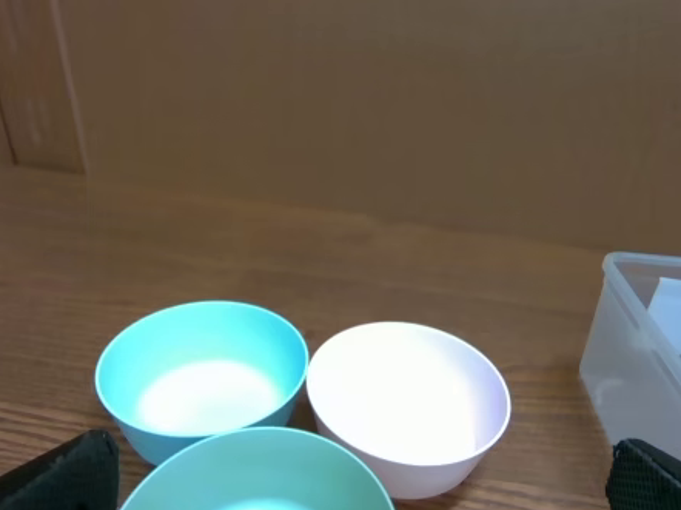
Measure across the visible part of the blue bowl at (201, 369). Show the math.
Actual size ≈ 11.8 cm
Edges: (104, 404), (304, 342)
Size in the image = √((304 − 104)² + (404 − 342)²) = 209 px
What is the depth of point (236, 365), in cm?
35.4
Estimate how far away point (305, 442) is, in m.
0.250
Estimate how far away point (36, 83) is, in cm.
59.0
